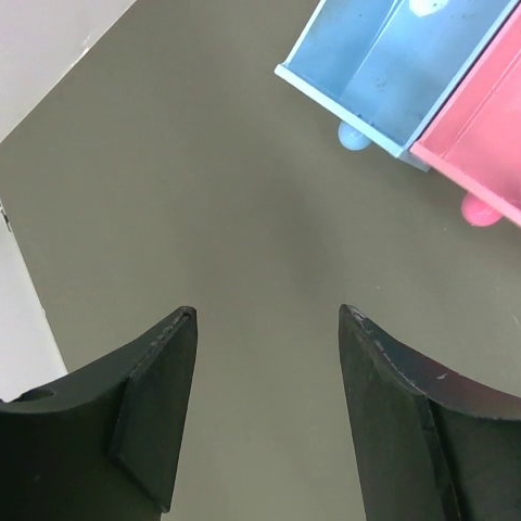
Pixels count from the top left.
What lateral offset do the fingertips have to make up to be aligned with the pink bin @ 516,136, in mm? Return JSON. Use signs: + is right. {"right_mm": 131}
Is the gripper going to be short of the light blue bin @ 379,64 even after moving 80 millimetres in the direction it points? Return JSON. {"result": true}
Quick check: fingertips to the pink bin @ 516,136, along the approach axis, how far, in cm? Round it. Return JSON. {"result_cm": 11}
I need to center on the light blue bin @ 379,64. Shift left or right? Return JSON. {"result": "right"}
